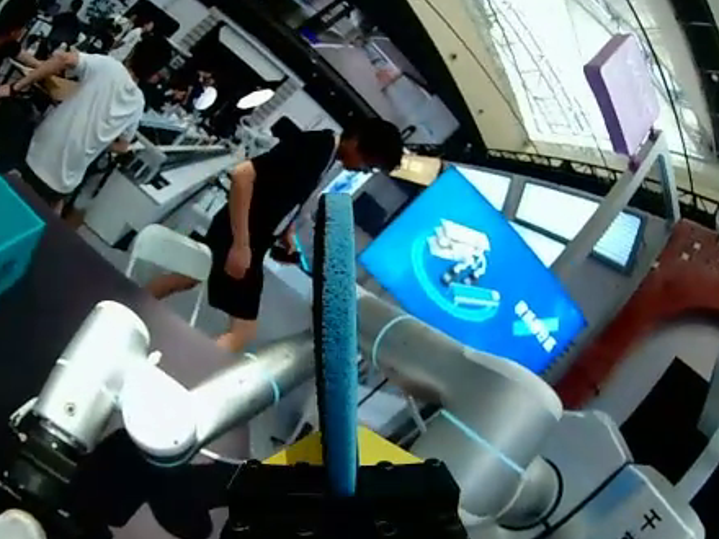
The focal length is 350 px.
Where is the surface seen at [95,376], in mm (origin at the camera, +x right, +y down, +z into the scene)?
(-309, 120, 304)

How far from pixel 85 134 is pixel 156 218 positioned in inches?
51.17

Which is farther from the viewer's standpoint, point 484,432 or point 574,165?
point 574,165

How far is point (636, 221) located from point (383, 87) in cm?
541.4

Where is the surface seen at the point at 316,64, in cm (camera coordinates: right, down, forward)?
(-79.8, -403.7, 589.0)

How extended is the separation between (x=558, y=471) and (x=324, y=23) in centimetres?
726.2

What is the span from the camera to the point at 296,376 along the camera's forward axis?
558 millimetres

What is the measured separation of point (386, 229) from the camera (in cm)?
158.7

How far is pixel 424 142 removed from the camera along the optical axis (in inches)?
254.03

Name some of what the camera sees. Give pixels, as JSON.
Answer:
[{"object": "insole", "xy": [335, 304]}]

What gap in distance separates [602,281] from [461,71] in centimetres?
450.4

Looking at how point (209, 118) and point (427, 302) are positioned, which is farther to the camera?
point (209, 118)

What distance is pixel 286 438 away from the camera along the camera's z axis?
2062mm

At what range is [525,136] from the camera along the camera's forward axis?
5151mm

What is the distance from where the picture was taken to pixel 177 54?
445.1 centimetres

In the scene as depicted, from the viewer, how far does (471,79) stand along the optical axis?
510.0 cm

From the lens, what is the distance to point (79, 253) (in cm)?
68.0

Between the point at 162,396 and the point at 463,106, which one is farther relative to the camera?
the point at 463,106
